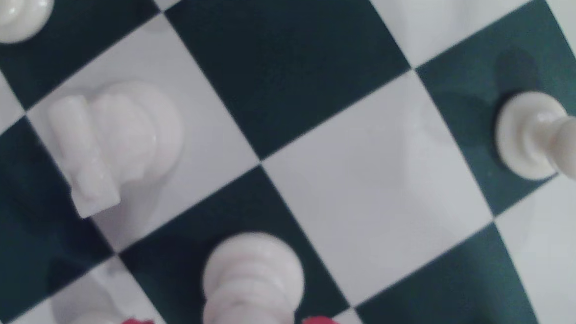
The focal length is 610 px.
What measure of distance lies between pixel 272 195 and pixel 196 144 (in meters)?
0.02

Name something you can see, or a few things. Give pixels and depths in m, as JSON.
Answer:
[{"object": "white pawn", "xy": [552, 141], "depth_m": 0.102}, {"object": "white knight", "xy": [116, 141], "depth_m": 0.097}]

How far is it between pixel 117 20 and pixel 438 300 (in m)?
0.09

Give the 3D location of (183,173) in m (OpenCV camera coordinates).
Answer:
(-0.022, 0.002, 0.125)

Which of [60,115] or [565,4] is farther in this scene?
[565,4]

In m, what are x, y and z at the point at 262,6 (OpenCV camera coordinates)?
(-0.005, -0.032, 0.120)

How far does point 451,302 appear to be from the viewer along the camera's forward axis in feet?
0.42

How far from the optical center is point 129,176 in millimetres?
102

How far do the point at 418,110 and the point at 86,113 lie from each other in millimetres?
67

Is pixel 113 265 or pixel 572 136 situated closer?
pixel 572 136

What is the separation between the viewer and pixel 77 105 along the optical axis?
8.8 centimetres

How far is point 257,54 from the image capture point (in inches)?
4.79

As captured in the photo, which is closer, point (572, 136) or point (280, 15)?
point (572, 136)

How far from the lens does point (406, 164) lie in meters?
0.12

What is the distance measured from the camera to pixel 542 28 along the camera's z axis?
0.396 feet

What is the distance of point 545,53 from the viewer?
0.398 feet

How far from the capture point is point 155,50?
4.78 inches

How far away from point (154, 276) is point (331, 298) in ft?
0.13
